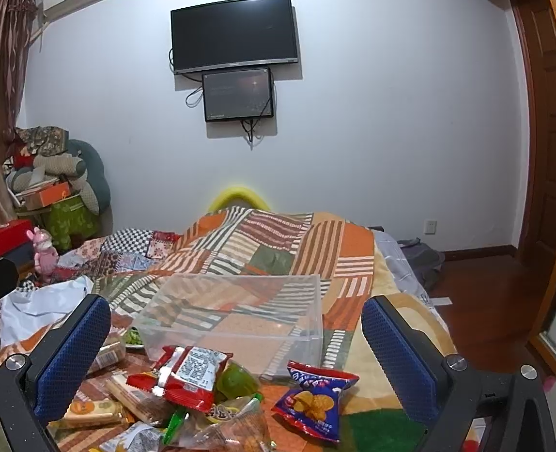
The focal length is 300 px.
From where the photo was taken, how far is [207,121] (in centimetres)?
160.2

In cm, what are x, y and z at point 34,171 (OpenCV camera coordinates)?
(-145.3, -32.6, 134.1)

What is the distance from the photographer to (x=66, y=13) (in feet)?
4.557

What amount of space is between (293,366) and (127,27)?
2.090 meters

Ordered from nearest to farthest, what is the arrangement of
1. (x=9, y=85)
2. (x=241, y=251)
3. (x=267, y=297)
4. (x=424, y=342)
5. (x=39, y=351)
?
(x=39, y=351), (x=424, y=342), (x=267, y=297), (x=241, y=251), (x=9, y=85)

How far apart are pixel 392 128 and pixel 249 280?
1.530 m

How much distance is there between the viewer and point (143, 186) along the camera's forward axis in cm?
179.0

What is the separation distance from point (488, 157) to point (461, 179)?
295mm

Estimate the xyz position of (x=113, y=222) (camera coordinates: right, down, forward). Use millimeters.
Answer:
(-1139, -18, 1865)

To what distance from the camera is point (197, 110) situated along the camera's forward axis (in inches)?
64.76

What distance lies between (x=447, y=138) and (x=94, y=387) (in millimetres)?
2054

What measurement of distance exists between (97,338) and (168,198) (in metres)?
1.846

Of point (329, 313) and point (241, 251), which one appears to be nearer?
point (329, 313)

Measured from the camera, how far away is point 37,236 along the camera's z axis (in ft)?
3.077

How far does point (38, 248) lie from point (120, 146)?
3.257ft

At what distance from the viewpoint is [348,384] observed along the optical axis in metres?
0.308

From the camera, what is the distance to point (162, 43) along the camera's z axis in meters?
1.509

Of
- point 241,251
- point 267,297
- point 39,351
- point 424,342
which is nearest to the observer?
point 39,351

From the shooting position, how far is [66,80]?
5.103 ft

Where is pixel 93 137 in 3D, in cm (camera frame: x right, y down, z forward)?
(-123.4, -60.1, 168.9)

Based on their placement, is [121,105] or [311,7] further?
[121,105]

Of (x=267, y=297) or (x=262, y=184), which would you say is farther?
(x=262, y=184)

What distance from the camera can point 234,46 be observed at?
1457mm
